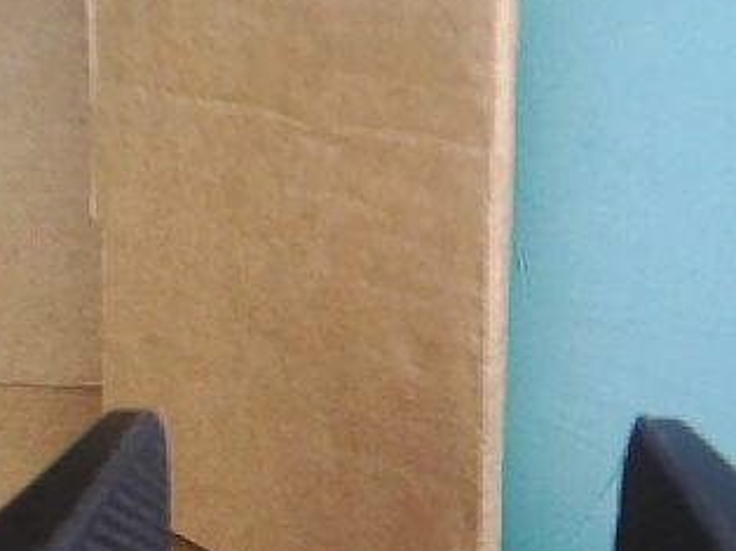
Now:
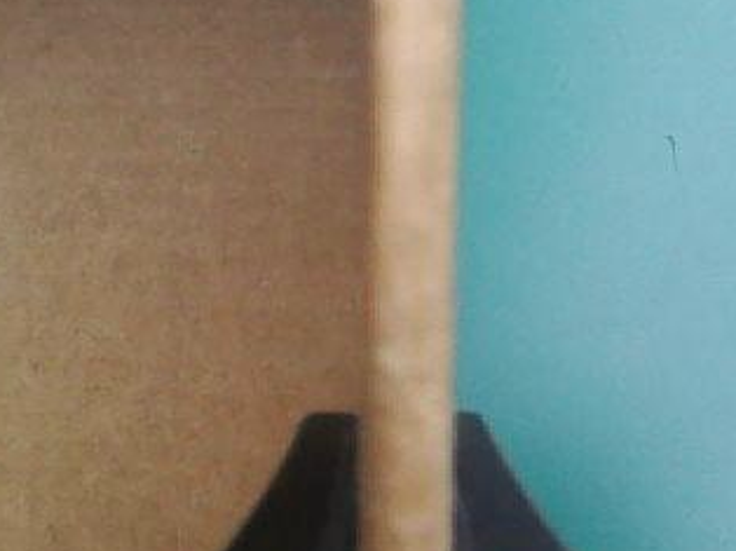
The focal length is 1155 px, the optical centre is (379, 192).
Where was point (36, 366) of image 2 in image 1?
out of view
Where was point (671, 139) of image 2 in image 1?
out of view
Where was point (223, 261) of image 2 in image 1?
out of view
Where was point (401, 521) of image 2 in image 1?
moved
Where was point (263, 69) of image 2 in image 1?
out of view
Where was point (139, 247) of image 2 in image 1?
out of view
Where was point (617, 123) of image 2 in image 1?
out of view
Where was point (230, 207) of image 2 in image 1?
out of view
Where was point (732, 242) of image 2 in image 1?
out of view
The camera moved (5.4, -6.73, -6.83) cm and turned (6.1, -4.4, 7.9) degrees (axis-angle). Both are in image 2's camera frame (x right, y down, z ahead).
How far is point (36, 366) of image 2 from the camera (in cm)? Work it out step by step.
Same point in image 1: out of view, so can't triangulate
Depth ≈ 16.9 cm
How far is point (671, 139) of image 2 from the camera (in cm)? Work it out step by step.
Same point in image 1: out of view, so can't triangulate
Depth ≈ 38.8 cm
